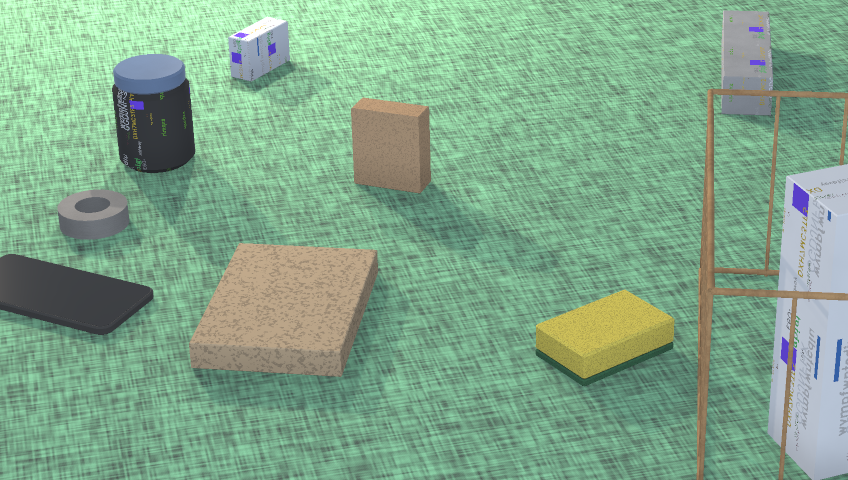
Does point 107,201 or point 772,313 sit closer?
point 772,313

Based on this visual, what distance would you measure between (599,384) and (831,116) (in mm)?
561

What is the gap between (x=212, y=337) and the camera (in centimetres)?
148.5

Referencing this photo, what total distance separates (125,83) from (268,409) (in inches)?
18.12

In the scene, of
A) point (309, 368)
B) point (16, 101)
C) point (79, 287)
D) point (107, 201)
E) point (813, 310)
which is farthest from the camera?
point (16, 101)

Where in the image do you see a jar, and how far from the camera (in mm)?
(153, 113), 1771 mm

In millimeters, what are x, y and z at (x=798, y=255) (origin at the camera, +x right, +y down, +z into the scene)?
(257, 11, 1294)

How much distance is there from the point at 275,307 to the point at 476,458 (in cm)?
24.5

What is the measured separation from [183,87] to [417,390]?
0.479 meters

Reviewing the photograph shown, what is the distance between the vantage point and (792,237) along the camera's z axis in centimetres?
129.7

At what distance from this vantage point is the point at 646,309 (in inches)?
58.92

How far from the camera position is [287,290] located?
1.549m

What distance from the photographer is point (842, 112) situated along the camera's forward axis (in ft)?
6.208

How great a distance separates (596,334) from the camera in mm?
1464

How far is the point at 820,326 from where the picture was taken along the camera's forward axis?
1283mm

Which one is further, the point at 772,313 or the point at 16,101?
the point at 16,101

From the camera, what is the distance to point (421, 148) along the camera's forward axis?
5.696ft

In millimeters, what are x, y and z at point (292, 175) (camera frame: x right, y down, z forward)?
(-125, -61, 1794)
